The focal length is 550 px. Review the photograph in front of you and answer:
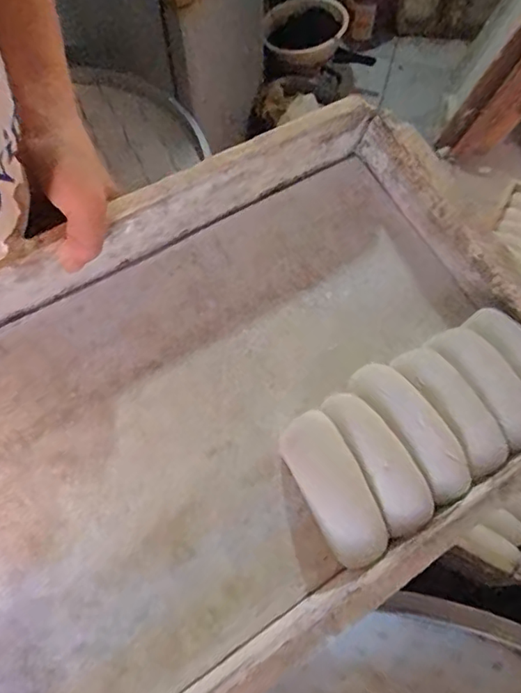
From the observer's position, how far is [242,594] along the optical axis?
35.3 centimetres

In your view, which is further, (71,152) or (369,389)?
(369,389)

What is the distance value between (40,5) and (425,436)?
36.5 cm

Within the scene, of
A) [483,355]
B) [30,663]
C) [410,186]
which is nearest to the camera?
[30,663]

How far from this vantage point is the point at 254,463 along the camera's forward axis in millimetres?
385

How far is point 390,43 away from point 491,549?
1.776 m

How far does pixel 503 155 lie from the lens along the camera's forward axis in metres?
1.818

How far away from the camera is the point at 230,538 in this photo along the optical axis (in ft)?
1.205

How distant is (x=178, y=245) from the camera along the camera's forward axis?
42.4cm

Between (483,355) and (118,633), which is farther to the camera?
(483,355)

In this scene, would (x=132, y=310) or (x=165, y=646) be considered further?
(x=132, y=310)

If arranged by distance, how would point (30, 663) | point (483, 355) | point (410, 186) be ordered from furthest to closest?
point (410, 186) → point (483, 355) → point (30, 663)

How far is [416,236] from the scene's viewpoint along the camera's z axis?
0.458 meters

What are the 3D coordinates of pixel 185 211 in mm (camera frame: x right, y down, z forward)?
(-55, -99, 406)

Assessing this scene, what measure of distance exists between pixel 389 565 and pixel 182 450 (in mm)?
152

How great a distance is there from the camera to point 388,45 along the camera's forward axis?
1975mm

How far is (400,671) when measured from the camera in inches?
16.21

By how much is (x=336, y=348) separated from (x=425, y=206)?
0.133m

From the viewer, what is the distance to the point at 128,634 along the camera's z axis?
0.337 metres

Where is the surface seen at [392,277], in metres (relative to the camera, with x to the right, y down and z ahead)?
(0.107, -0.056, 0.448)

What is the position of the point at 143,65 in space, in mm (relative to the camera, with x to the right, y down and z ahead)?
(-251, -604, 1175)

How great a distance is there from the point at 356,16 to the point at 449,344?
1832 mm

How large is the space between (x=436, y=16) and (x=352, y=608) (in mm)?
2018
